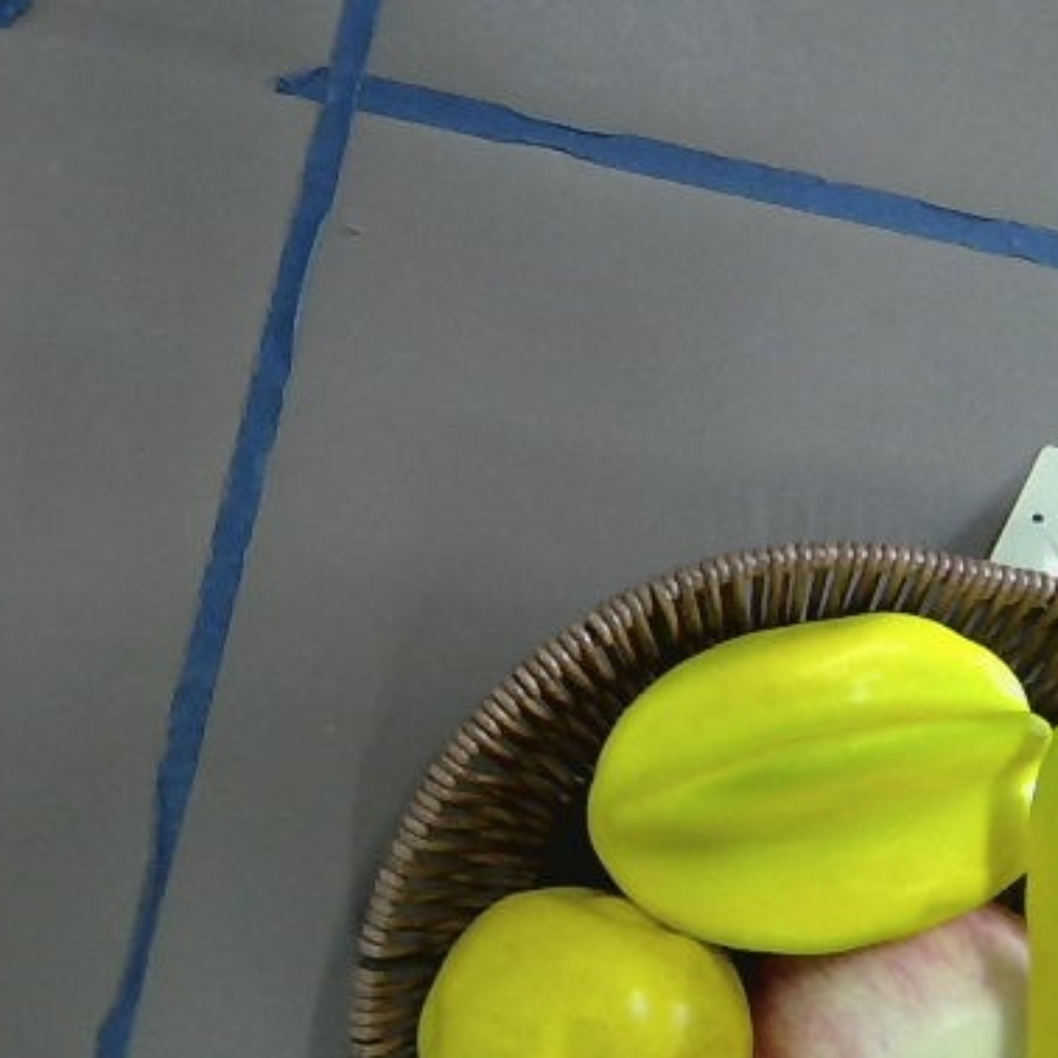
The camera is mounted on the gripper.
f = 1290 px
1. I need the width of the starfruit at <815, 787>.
9.9 cm
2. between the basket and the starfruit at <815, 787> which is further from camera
It's the basket.
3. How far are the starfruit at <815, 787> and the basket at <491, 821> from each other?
approx 8.1 cm
